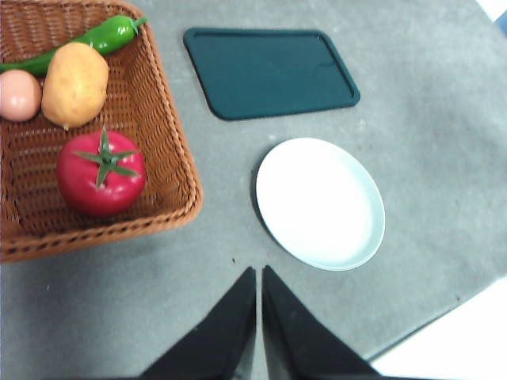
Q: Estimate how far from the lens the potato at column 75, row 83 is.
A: About 35.0 centimetres.
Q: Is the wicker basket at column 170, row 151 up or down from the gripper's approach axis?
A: Shift down.
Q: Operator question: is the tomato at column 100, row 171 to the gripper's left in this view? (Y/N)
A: Y
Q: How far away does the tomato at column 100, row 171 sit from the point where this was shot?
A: Close to 31.3 centimetres.
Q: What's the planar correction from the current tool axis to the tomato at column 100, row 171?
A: It's 13.9 centimetres to the left and 2.3 centimetres down.
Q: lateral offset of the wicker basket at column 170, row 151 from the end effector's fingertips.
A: Estimate: 9.5 centimetres to the left.
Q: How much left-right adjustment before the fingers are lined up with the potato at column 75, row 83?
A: Something like 17.9 centimetres to the left.
